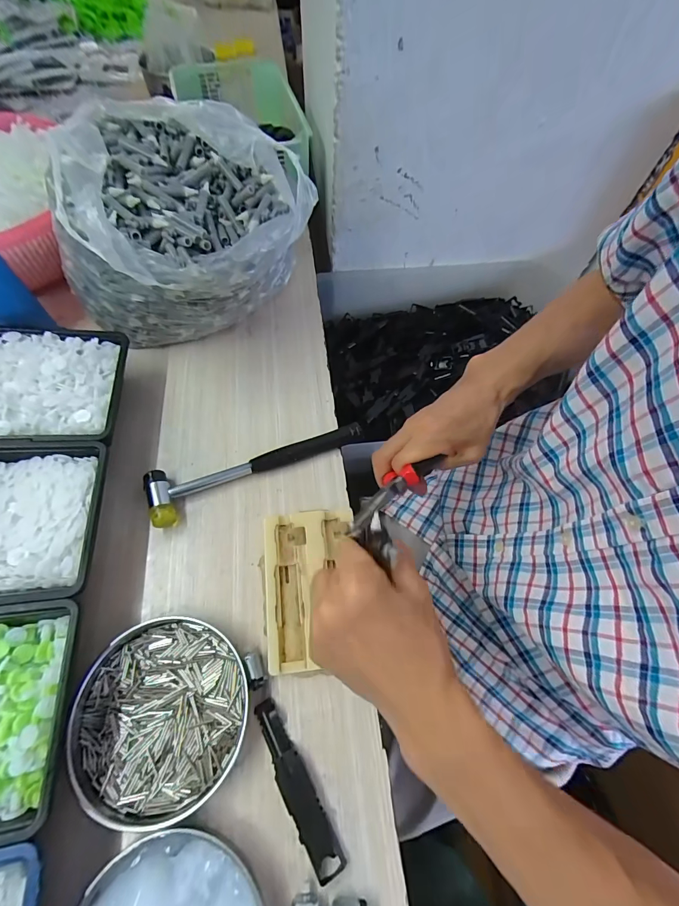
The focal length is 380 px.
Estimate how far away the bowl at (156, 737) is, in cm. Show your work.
Endpoints: (158, 618), (156, 830)
Physical size ≈ 17.3 cm
Size in the image = √((158 − 156)² + (830 − 618)²) = 212 px
Depth = focal length × physical size ÷ size in the image = 380 × 17.3 ÷ 212 = 31.0 cm
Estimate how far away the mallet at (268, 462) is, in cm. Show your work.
Endpoints: (143, 484), (359, 435)
Physical size ≈ 24.4 cm
Size in the image = √((359 − 143)² + (484 − 435)²) = 221 px
Depth = focal length × physical size ÷ size in the image = 380 × 24.4 ÷ 221 = 42.0 cm
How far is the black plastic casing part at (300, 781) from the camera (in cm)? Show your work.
Endpoints: (259, 704), (335, 876)
Physical size ≈ 14.5 cm
Size in the image = √((335 − 259)² + (876 − 704)²) = 188 px
Depth = focal length × physical size ÷ size in the image = 380 × 14.5 ÷ 188 = 29.3 cm
